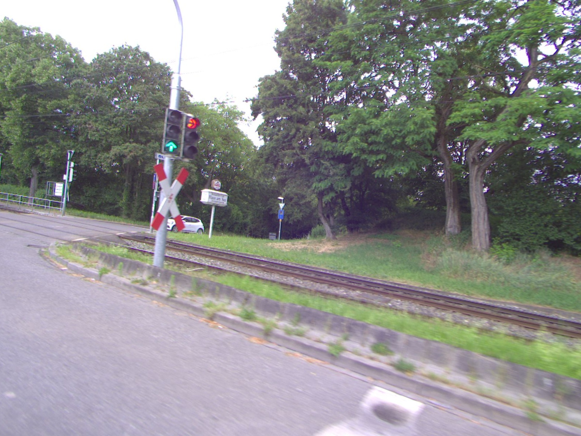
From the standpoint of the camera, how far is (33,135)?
103 feet

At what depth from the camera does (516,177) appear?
14794 millimetres

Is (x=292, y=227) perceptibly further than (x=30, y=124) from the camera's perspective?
Yes

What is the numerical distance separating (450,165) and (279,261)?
415 inches

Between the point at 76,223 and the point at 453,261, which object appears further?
the point at 76,223

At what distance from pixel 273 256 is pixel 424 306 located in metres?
7.65

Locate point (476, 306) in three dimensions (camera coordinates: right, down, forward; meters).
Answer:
(5.60, 2.55, 10.40)

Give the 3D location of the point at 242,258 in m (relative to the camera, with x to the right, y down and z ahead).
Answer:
(-2.02, 1.63, 15.17)

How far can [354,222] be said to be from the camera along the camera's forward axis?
2373 cm

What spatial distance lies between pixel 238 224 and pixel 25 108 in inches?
881

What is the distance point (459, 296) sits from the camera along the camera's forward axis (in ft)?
37.1

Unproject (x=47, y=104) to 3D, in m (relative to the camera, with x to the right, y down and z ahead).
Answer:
(-18.33, -8.25, 28.52)

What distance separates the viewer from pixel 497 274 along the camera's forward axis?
1250 centimetres

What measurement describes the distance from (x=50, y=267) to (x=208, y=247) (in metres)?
9.60

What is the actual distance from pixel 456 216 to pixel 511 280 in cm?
611

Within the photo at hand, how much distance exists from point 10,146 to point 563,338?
138 feet

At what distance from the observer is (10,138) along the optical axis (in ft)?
103

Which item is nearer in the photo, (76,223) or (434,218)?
(76,223)

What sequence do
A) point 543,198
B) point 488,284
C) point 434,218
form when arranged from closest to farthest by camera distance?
1. point 488,284
2. point 543,198
3. point 434,218

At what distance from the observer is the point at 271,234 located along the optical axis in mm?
52196

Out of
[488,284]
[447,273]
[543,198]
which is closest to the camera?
[488,284]

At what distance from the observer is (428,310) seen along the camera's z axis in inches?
360

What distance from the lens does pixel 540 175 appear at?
14.6m
